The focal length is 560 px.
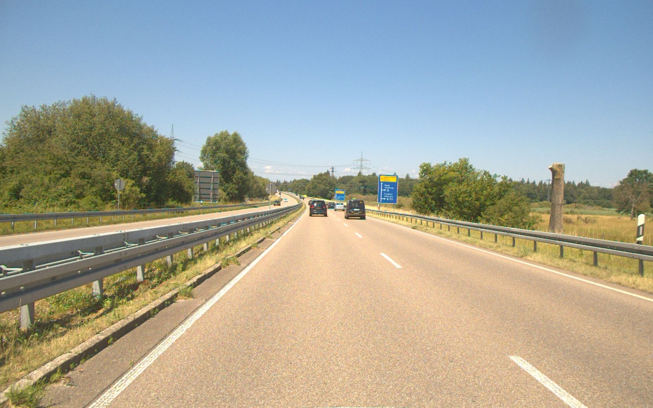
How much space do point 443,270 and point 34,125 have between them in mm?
48497

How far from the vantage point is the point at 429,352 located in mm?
5799

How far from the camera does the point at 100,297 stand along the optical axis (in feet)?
26.3

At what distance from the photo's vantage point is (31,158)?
43681mm

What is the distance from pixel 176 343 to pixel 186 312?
1.87 metres

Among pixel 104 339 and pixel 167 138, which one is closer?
pixel 104 339

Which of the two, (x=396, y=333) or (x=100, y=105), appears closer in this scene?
(x=396, y=333)

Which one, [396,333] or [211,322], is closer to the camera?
[396,333]

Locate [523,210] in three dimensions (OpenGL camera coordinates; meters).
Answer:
(13.97, -0.44, -39.43)

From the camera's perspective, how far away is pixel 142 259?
30.0 feet

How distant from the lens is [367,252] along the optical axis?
1771 cm

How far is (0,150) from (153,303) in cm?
4733

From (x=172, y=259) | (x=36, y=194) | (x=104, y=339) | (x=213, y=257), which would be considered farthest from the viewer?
(x=36, y=194)

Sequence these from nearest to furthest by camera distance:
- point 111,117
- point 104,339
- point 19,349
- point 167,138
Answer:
point 19,349 < point 104,339 < point 111,117 < point 167,138

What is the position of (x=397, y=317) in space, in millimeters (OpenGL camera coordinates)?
(959, -1460, -7554)

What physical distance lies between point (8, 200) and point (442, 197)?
122 ft

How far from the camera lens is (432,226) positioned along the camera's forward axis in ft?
114

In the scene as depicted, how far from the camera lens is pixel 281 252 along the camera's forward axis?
1738cm

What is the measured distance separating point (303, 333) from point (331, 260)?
858 cm

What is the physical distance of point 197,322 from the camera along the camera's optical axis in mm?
7231

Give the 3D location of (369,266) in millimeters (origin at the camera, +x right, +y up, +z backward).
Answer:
(1060, -1470, -13784)

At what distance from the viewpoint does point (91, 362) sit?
5375 millimetres

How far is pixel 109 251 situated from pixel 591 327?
7.38 metres
